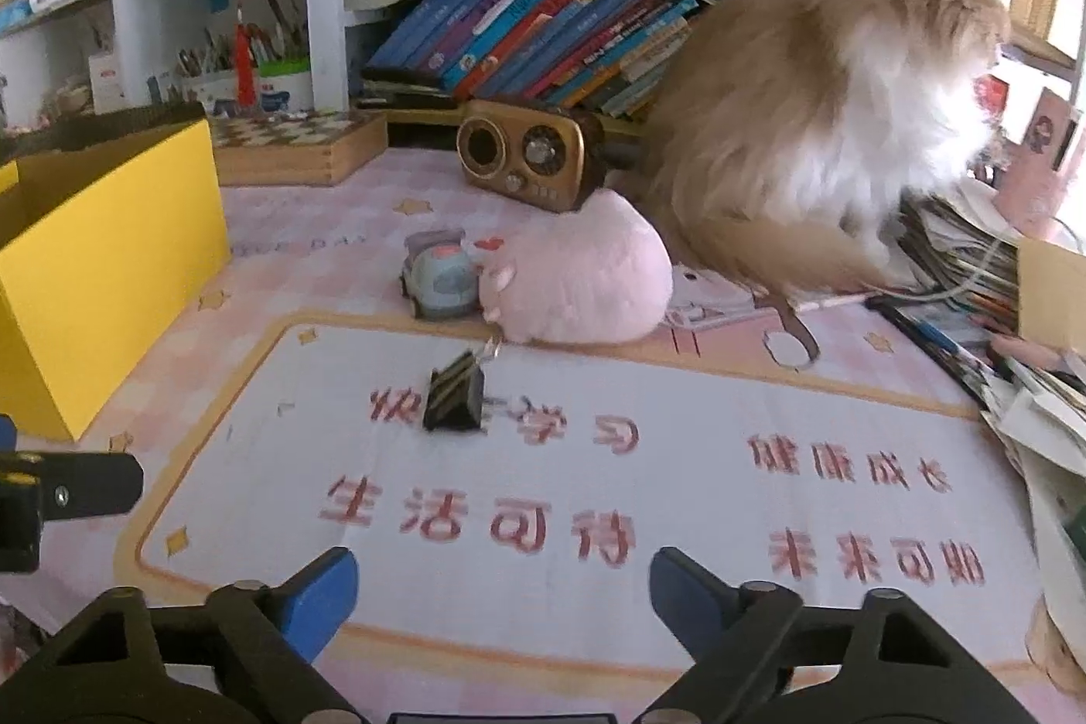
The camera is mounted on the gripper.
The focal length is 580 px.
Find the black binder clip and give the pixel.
<454, 401>
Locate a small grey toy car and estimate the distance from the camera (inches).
<437, 281>, 12.9 inches
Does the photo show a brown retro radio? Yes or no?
Yes
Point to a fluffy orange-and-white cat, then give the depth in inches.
<831, 114>, 13.9 inches
